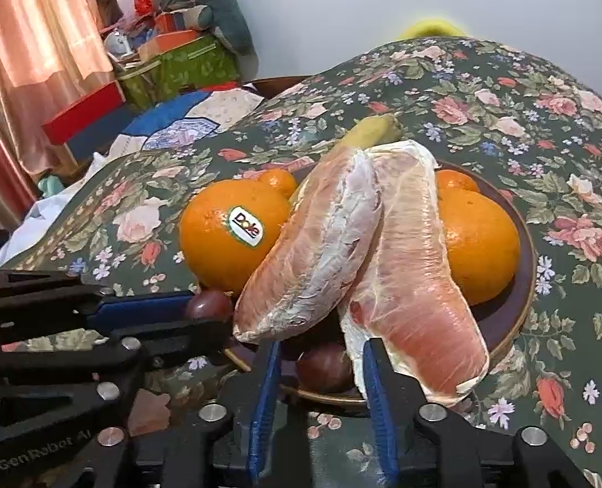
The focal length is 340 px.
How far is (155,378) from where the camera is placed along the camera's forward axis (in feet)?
0.528

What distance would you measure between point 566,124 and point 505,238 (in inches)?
11.96

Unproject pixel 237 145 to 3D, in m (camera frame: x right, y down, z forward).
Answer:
(-0.070, -0.107, 0.355)

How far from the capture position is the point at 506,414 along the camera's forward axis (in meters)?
0.110

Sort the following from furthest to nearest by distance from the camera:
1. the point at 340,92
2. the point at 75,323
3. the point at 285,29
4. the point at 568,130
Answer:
1. the point at 285,29
2. the point at 340,92
3. the point at 568,130
4. the point at 75,323

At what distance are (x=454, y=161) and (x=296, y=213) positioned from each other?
0.189 metres

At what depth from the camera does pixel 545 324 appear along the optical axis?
0.135m

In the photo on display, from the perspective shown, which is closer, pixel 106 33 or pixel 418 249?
pixel 418 249

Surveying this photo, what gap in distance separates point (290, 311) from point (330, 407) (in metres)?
0.047

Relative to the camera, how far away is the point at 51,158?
129.9 centimetres

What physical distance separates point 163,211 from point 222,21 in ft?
4.873

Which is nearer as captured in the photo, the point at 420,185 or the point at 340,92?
the point at 420,185

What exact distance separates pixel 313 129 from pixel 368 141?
0.159 m

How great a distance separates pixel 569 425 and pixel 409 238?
11.5 centimetres

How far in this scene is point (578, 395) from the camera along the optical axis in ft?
0.350

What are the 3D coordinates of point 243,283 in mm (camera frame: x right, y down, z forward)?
(-28, 19, 161)

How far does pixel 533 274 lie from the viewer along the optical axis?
139 millimetres

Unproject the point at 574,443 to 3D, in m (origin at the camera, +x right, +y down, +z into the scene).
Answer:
(0.118, 0.084, 0.091)

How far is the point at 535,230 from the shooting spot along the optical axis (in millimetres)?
186

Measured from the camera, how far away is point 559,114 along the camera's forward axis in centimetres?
30.5

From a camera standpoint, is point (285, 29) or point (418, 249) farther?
point (285, 29)

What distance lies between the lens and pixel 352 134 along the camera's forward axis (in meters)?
0.225

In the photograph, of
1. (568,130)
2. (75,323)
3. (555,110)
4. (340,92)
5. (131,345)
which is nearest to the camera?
(131,345)
